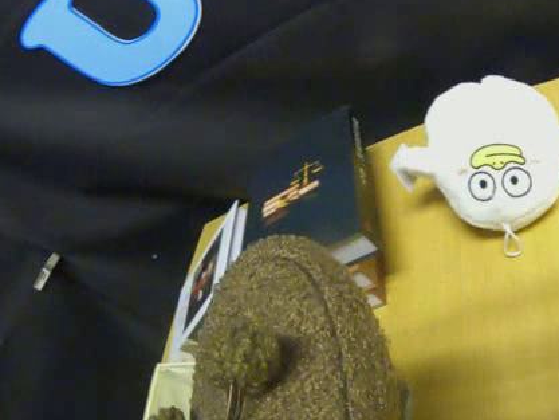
| more distant of the dark blue box @ (314, 189) / the white plush toy @ (495, 156) | the dark blue box |
| the spot at (429, 14) depth from viewpoint | 62.1 cm |
| farther one between the spot at (333, 48) and the spot at (39, 399) | the spot at (39, 399) |
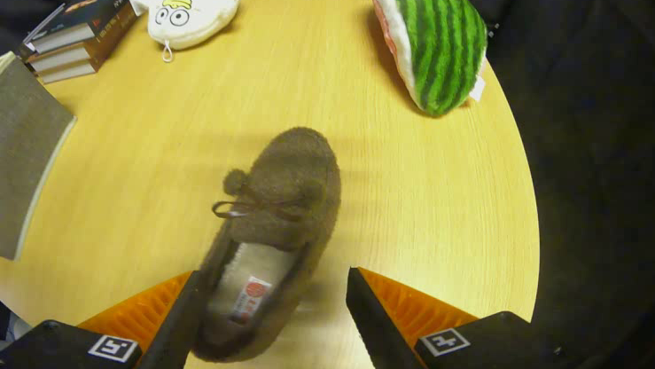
| more distant of the spot at (199, 26) / the watermelon-slice plush @ (433, 39) | the spot at (199, 26) |
| the round wooden table @ (429, 203) depth from viewpoint | 29.5 cm |
| farther one between the brown fuzzy slipper @ (278, 212) and the spot at (479, 25) | the spot at (479, 25) |
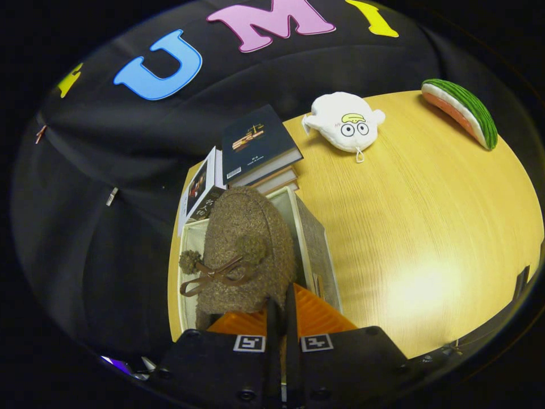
| more distant of the white plush toy @ (346, 122) / the brown shoe @ (247, 250) | the white plush toy |
| the spot at (243, 121) depth from viewpoint | 49.8 cm |
| farther one between the wooden table @ (426, 227) and the spot at (235, 269) | the wooden table @ (426, 227) |
